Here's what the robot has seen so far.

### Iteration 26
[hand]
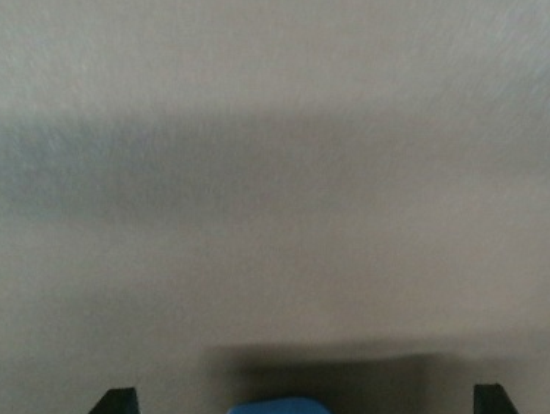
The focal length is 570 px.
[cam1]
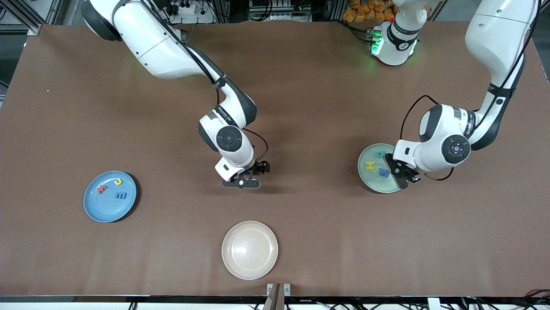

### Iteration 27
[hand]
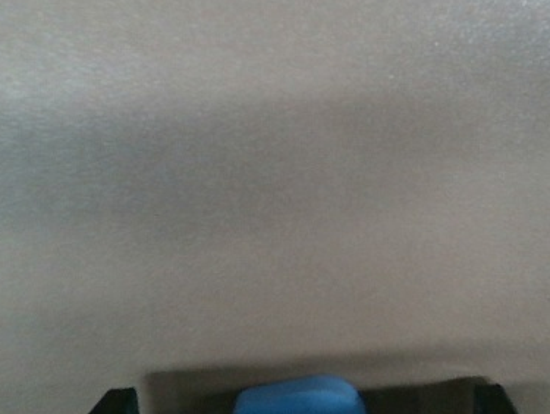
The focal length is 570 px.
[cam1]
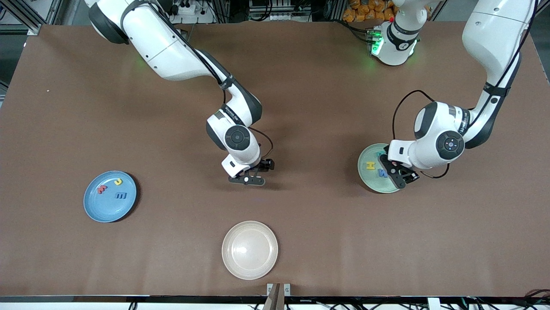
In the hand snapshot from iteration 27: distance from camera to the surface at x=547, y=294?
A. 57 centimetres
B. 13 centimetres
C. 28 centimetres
B
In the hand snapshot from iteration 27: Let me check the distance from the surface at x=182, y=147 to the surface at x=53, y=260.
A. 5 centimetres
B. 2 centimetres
A
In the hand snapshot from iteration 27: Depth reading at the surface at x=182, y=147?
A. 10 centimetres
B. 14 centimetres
B
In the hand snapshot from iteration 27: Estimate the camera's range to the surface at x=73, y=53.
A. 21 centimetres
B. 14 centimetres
B
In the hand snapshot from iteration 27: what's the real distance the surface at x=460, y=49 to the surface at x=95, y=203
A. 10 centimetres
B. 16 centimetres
A
